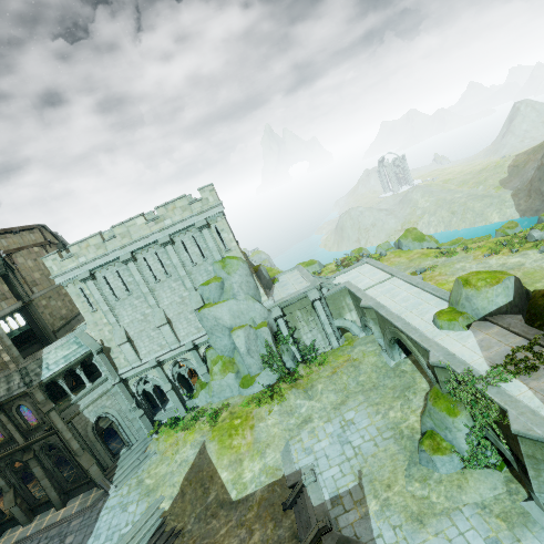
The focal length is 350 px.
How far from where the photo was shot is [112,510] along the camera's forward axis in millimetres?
24689

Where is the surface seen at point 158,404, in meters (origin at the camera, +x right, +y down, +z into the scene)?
(-10.55, 12.54, 34.00)

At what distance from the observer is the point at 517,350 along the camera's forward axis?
1450 cm

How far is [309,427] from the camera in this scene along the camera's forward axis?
23.6 metres

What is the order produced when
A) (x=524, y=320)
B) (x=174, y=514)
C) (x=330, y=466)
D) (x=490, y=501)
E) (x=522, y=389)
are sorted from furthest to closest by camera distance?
(x=174, y=514) > (x=330, y=466) > (x=524, y=320) > (x=490, y=501) > (x=522, y=389)

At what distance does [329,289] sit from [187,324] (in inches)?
488

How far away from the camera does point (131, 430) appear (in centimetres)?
3000

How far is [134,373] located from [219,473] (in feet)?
36.9

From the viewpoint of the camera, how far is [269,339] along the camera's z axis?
93.5 ft

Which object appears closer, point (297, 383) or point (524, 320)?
point (524, 320)

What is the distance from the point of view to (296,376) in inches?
1139

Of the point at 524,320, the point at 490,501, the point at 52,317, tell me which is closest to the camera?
the point at 490,501

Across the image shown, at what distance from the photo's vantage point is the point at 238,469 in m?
23.0

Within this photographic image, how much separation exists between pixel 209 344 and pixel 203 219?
34.1 feet

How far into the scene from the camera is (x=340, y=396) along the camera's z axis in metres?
25.2

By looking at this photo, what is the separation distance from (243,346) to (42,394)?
14.4 meters

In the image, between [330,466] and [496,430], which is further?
[330,466]

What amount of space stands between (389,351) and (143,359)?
19.6 meters

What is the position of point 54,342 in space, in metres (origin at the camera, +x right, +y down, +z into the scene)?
(-16.60, 5.46, 28.17)

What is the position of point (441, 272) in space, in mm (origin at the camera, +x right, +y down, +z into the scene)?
(17726, 25, 36071)

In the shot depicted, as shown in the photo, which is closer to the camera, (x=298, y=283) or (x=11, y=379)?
(x=11, y=379)

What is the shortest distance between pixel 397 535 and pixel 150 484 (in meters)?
17.7

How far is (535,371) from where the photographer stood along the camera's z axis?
13.3m
